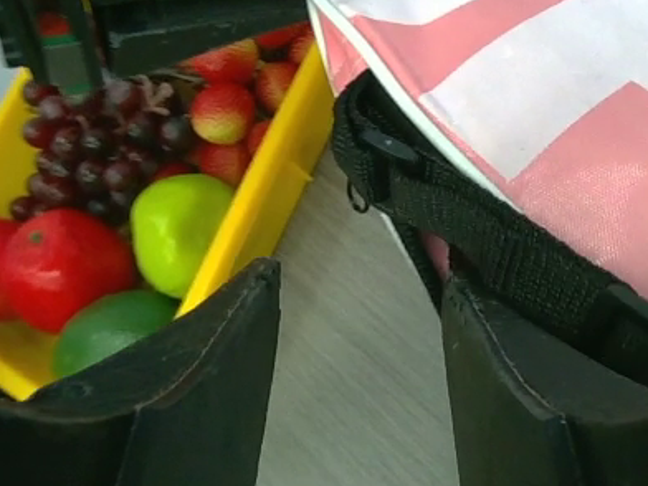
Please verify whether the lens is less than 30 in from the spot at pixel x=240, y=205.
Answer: yes
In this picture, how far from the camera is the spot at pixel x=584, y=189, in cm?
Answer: ~12.6 cm
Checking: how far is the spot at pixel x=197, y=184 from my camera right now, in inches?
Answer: ~14.8 in
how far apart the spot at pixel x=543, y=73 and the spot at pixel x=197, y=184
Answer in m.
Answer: ~0.265 m
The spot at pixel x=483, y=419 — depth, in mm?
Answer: ~97 mm
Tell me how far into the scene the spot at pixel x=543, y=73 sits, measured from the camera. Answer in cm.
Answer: ~13.8 cm
